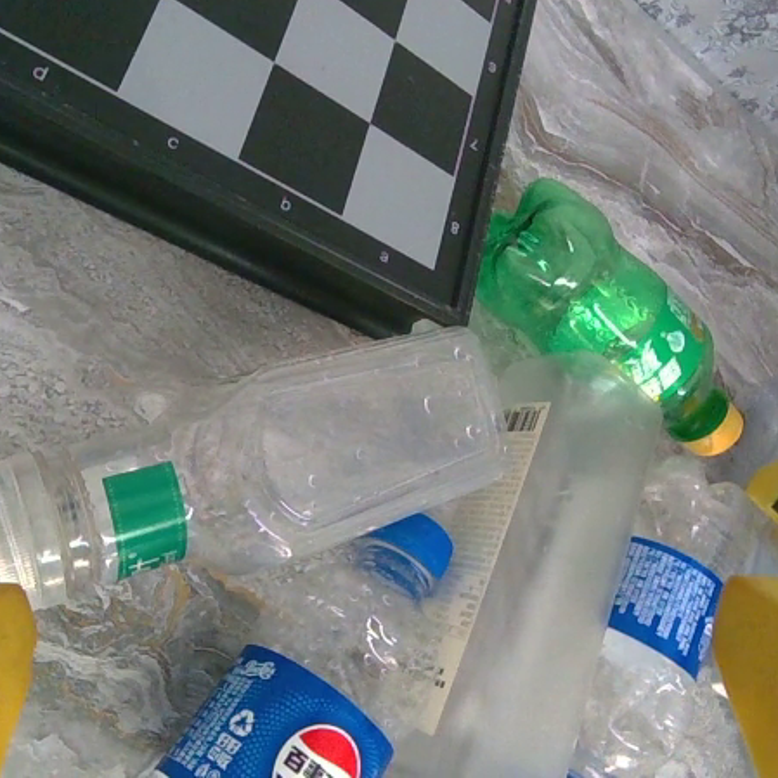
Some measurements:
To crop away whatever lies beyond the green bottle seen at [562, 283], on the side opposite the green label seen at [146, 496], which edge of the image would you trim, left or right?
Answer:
right
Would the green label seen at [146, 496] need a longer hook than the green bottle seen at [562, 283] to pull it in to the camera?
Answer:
no
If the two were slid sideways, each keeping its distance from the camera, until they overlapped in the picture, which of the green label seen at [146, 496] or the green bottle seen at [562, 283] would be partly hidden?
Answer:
the green bottle
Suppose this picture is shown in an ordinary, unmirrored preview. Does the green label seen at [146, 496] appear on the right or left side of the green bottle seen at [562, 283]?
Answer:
left
